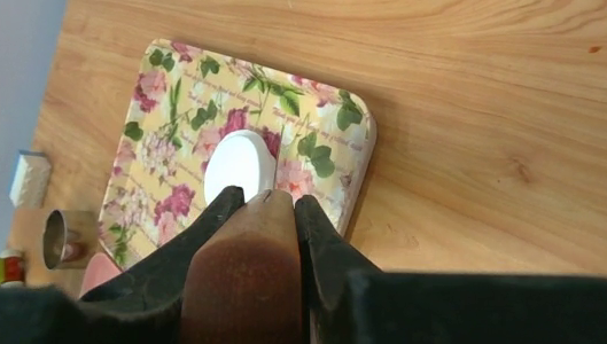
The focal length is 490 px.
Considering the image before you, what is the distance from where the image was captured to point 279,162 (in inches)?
13.44

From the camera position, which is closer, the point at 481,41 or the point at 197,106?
the point at 481,41

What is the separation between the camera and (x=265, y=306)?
0.259 ft

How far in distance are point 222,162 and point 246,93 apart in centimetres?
5.7

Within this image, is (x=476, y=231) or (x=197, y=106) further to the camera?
(x=197, y=106)

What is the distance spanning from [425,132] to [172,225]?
0.819ft

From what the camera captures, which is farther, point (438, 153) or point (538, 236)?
point (438, 153)

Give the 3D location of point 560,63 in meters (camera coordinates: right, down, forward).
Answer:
(0.118, -0.050, 0.225)

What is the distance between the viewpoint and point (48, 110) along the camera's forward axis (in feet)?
2.30

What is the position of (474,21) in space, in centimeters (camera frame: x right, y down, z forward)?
(9.0, -7.9, 25.6)

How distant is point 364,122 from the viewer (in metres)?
0.29

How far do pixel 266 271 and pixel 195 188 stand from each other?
339 millimetres

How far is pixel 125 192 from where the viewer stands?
49.8cm

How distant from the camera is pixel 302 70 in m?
0.34

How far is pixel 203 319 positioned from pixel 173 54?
0.42 metres

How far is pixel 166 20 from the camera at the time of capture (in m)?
0.49

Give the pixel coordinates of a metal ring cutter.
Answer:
(55, 239)

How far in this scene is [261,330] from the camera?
7.8 centimetres
